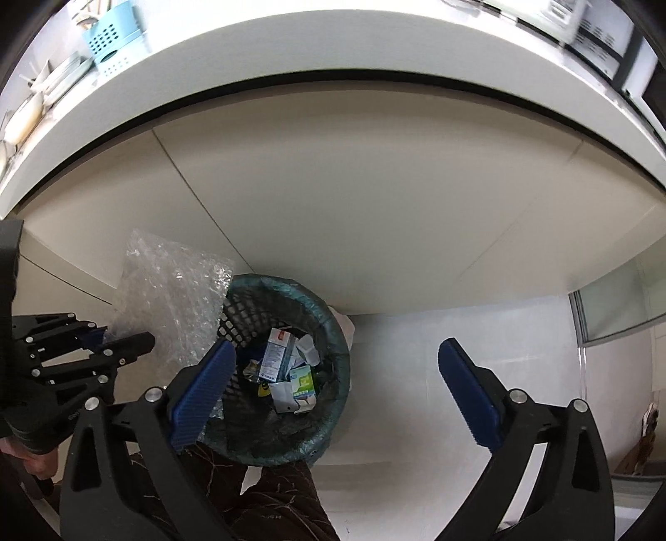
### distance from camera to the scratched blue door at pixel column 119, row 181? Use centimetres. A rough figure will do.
no scratched blue door in view

### Which sits further from the lens, pixel column 401, row 332 or the white countertop at pixel column 291, row 54?
pixel column 401, row 332

### Between the basket at pixel column 333, row 328 and pixel column 266, row 266, what's closest to the camera?
the basket at pixel column 333, row 328

